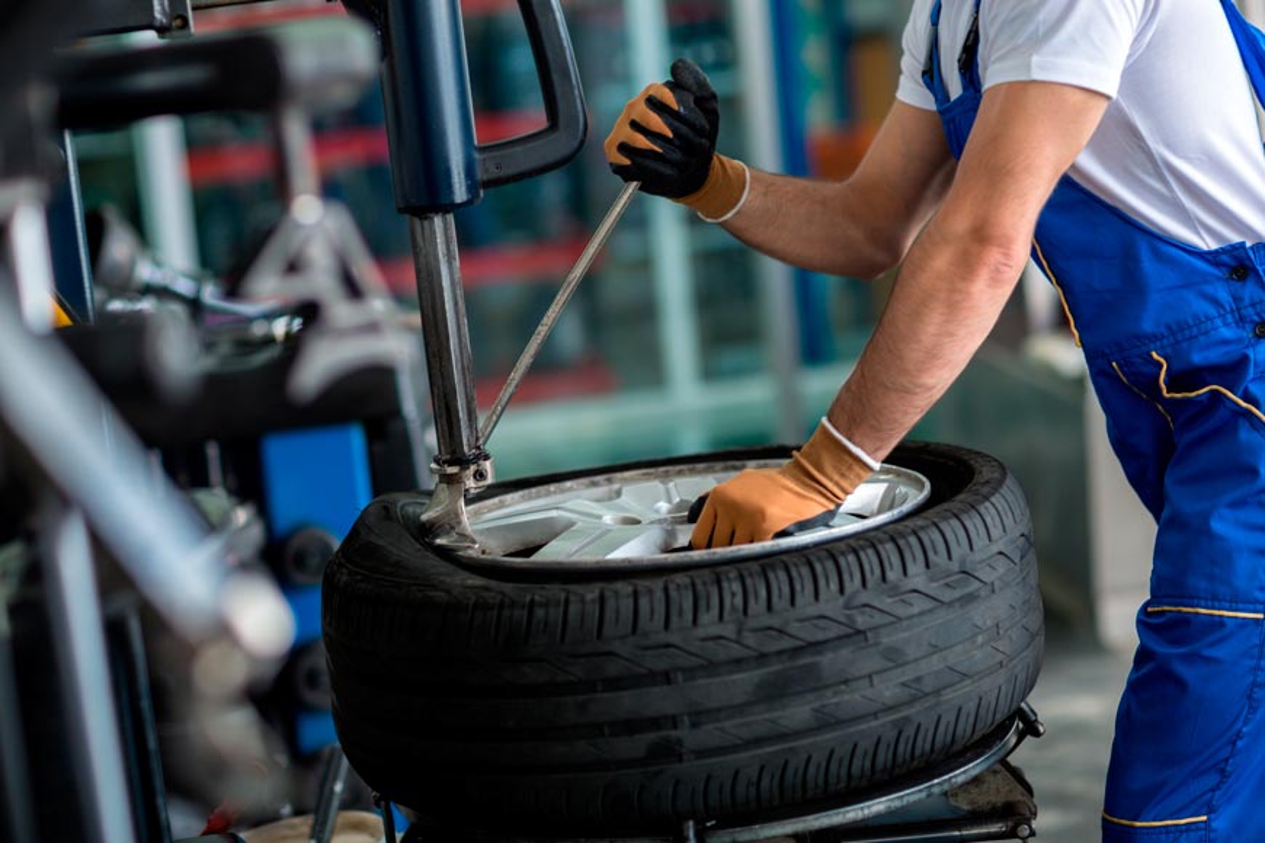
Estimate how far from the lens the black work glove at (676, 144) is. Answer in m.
Around 2.387 m.
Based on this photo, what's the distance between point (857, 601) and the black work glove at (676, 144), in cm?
Around 77.8 cm.
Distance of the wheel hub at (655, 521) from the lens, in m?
Around 2.120 m.
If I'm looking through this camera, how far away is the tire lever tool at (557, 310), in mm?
Around 2123 mm.
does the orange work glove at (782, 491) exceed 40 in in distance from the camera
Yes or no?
Yes.
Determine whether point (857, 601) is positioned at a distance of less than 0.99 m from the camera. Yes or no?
No.
